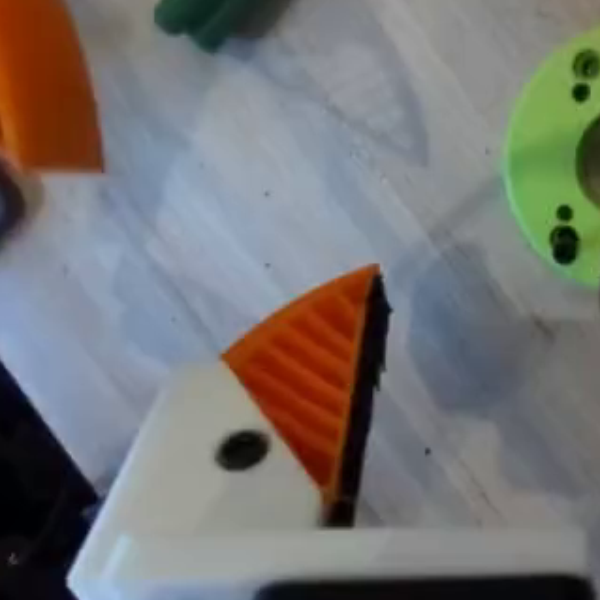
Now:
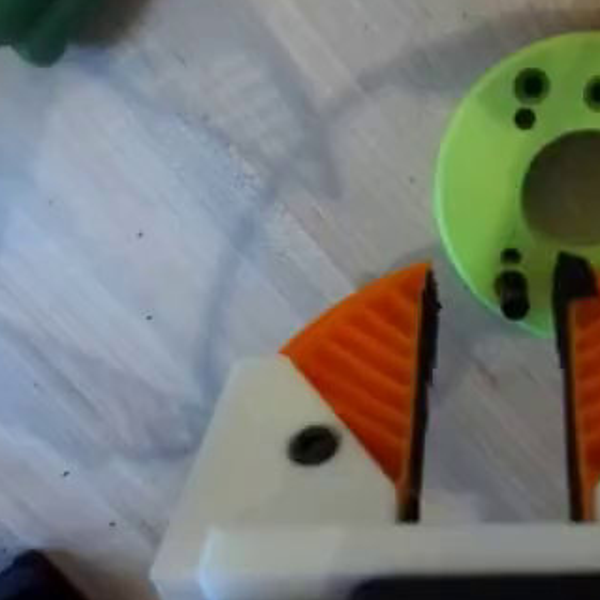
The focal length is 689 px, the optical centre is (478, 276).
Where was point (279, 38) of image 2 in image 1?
[388, 34]
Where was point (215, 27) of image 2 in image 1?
[339, 25]
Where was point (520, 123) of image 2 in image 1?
[576, 96]
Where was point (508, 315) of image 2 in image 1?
[560, 261]
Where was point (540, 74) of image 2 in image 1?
[595, 53]
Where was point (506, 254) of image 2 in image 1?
[561, 211]
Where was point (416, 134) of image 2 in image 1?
[493, 113]
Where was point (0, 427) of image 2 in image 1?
[142, 351]
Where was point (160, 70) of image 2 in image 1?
[295, 59]
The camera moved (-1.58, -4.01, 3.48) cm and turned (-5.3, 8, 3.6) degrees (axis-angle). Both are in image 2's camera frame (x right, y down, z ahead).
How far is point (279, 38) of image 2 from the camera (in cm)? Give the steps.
Match in image 1: (388, 34)
Lens distortion: small
With the camera's turn undone = (388, 34) rotated by (5.3, -8, -3.6) degrees = (264, -39)
Disparity in y = -39 - 38 = -77 px
Pixels from centre = -39 - 276 = -315 px
Depth = (focal length × move down - pixels from centre × move ahead) / disparity = (689 × (-4.01) - (-315) × 3.48) / (-77) = (-2762.89 - (-1096.2)) / (-77) = -1666.69 / (-77) = 21.6 cm
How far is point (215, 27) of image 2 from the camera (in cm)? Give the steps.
Match in image 1: (339, 25)
Lens distortion: small
With the camera's turn undone = (339, 25) rotated by (5.3, -8, -3.6) degrees = (208, -49)
Disparity in y = -49 - 27 = -76 px
Pixels from centre = -49 - 276 = -325 px
Depth = (focal length × move down - pixels from centre × move ahead) / disparity = (689 × (-4.01) - (-325) × 3.48) / (-76) = (-2762.89 - (-1131)) / (-76) = -1631.89 / (-76) = 21.5 cm
